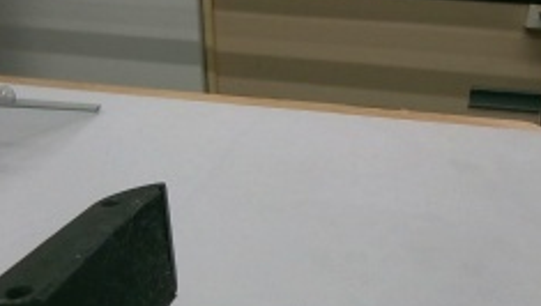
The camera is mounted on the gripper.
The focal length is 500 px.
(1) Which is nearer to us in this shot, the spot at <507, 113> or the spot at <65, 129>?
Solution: the spot at <65, 129>
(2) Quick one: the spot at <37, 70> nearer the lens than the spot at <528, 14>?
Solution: no
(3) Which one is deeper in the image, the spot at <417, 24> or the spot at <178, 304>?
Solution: the spot at <417, 24>
